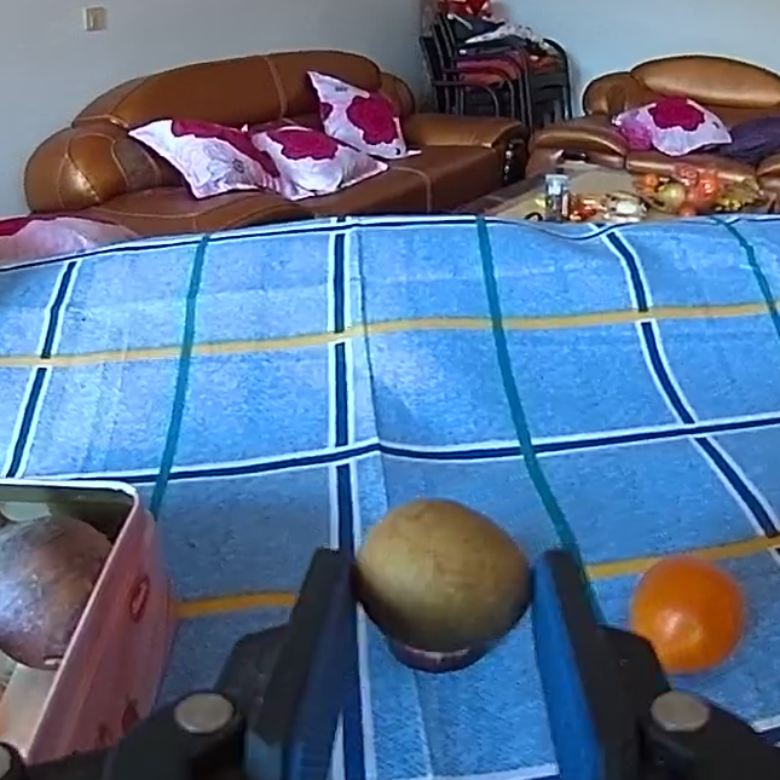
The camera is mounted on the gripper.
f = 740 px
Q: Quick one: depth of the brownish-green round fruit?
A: about 11.3 cm
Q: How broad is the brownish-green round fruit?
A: about 2.6 cm
